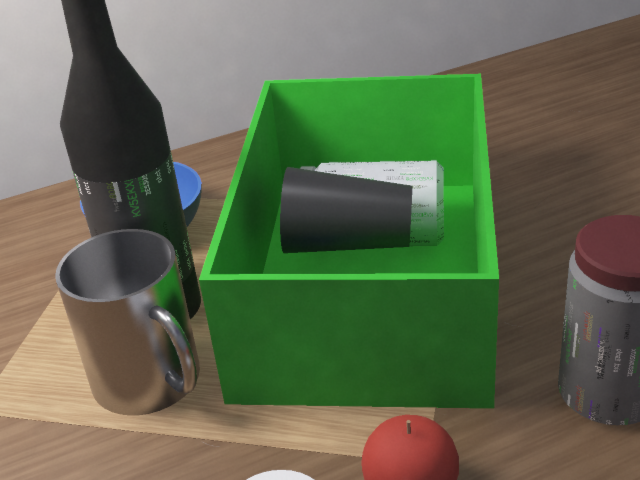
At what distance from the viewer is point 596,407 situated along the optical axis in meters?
0.63

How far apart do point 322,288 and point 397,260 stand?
20.9cm

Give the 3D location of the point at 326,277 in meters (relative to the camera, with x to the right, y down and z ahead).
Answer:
(0.004, 0.025, 0.613)

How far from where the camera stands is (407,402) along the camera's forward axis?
2.204 feet

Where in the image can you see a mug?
[131,323]

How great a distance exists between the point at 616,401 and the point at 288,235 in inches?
10.81

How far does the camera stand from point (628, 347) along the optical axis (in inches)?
23.40

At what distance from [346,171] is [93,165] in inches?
8.98

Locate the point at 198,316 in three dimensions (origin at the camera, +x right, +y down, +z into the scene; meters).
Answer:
(-0.103, 0.065, 0.779)

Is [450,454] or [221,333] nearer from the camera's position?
[450,454]

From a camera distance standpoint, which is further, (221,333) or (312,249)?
(312,249)

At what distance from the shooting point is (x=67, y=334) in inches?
30.49

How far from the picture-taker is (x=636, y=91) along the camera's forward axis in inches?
40.76

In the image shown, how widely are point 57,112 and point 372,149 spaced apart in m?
0.45

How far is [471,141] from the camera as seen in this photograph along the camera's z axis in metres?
0.87

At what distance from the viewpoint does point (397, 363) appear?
2.132 feet

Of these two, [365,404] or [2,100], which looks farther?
[2,100]

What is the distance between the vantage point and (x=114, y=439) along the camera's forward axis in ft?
2.21
